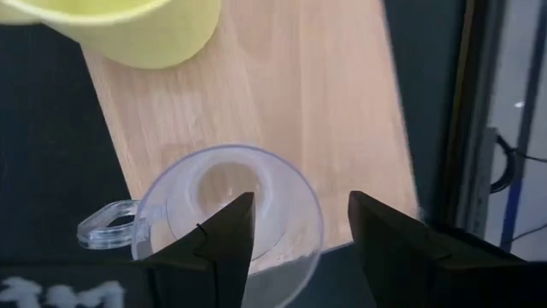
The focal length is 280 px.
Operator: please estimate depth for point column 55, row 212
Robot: 0.206 m
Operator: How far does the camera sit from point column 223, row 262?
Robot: 0.064 m
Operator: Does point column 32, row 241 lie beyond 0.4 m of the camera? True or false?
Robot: False
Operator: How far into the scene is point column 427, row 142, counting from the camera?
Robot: 0.263 m
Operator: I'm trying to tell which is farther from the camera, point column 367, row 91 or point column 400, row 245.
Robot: Point column 367, row 91
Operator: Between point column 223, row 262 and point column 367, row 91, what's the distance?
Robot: 0.170 m
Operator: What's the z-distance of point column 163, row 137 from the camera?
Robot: 0.177 m
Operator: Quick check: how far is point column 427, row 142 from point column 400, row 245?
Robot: 0.228 m
